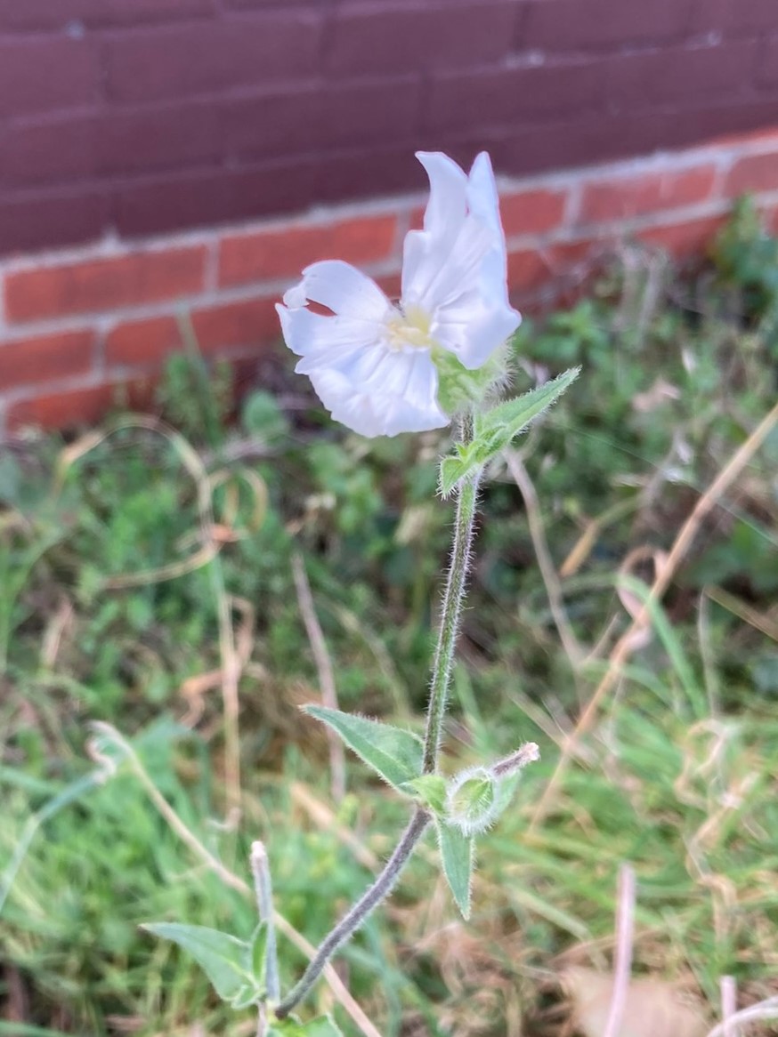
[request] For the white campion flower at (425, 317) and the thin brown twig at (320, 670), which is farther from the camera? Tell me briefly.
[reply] That's the thin brown twig.
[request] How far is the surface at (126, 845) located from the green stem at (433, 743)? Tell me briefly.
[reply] They're about 138mm apart.
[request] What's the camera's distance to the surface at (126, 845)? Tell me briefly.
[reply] The camera is 354mm from the surface at (126, 845).
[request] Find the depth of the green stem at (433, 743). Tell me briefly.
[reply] 239mm from the camera.
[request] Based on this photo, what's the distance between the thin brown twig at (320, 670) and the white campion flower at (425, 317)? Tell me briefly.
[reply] It comes to 197mm.
